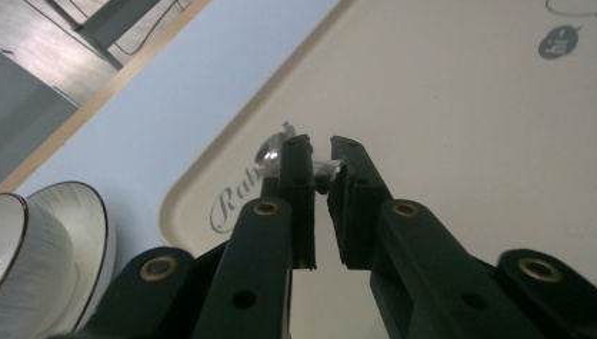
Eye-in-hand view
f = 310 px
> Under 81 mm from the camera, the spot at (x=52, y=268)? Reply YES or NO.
NO
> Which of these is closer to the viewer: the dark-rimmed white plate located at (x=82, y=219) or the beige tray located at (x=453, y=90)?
beige tray
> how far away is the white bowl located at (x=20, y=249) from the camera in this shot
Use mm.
181
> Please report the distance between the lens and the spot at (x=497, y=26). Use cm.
22.8
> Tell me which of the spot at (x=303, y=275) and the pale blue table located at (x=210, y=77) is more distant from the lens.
pale blue table located at (x=210, y=77)
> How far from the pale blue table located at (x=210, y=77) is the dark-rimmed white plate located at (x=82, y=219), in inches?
7.3
